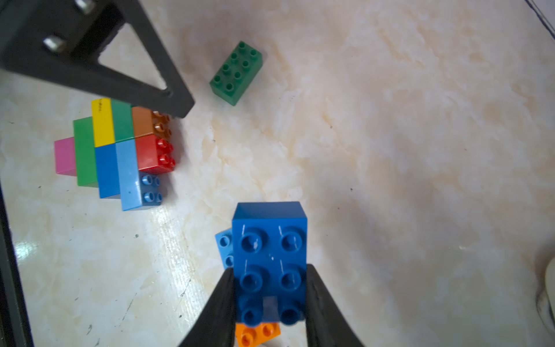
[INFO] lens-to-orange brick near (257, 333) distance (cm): 14.9
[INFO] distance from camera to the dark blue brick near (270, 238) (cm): 8.5
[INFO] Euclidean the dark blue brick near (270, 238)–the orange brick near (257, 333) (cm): 11.1
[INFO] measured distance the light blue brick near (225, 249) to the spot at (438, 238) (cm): 23.7
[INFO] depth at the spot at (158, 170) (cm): 20.3
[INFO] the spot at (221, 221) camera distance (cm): 21.4
